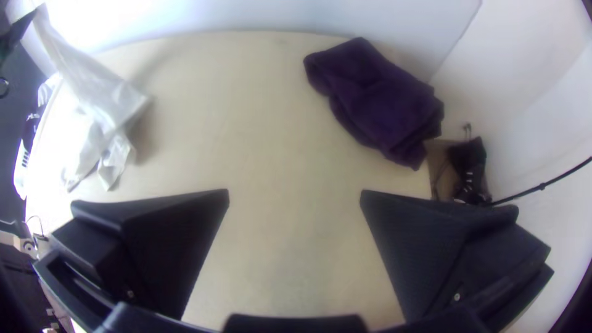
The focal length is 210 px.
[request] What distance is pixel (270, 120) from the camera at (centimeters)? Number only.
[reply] 38
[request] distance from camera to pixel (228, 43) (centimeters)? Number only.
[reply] 46
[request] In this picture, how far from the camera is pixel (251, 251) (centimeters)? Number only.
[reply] 29
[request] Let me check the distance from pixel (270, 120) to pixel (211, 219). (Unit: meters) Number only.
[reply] 0.30
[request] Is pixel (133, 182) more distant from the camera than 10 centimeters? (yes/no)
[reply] yes
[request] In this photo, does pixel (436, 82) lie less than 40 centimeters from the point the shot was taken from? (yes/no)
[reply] no
